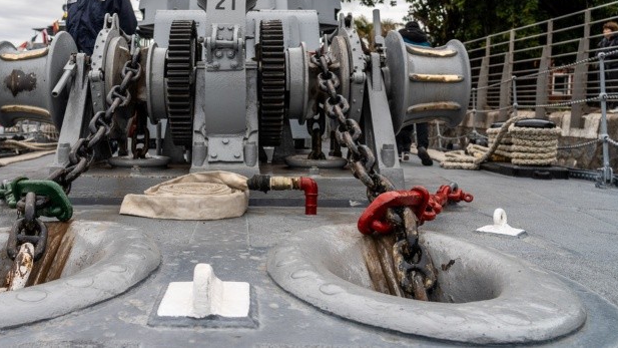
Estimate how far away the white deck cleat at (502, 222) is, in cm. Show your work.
Edge pixels: (475, 230), (525, 230)
Actual size ≈ 19.8 cm
Apparent size = 525 - 475 = 50 px
Focal length ≈ 590 px
Depth = focal length × actual size / apparent size = 590 × 19.8 / 50 = 233.6 cm
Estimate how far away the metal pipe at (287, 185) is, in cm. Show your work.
Edge pixels: (248, 179), (317, 209)
Actual size ≈ 32.6 cm
Apparent size = √((317 - 248)² + (209 - 179)²) = 75 px
Depth = focal length × actual size / apparent size = 590 × 32.6 / 75 = 256.5 cm
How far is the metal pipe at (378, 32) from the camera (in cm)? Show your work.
Edge pixels: (377, 8), (378, 51)
Actual size ≈ 23.5 cm
Apparent size = √((378 - 377)² + (51 - 8)²) = 43 px
Depth = focal length × actual size / apparent size = 590 × 23.5 / 43 = 322.4 cm
